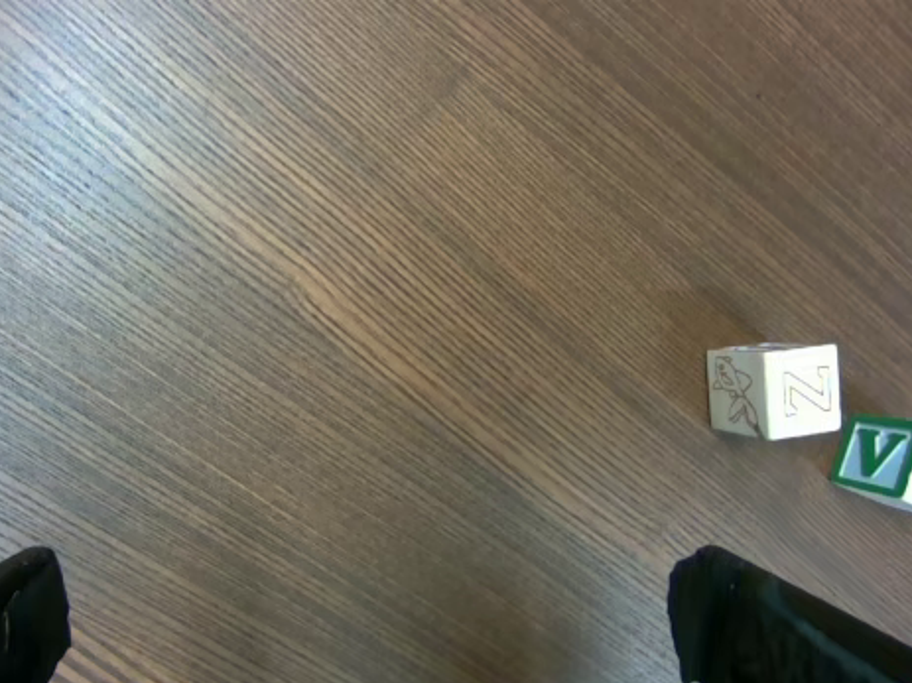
(1) Exercise: find the lateral displacement from the fingertips to the cube at <905, 463>. Use a full sentence.
Solution: The lateral move that lines the hand up with the cube at <905, 463> is 18.7 cm to the right.
(2) Depth estimate for the cube at <905, 463>, please. Use a full sentence.
Solution: The distance between the lens and the cube at <905, 463> is 22.5 cm.
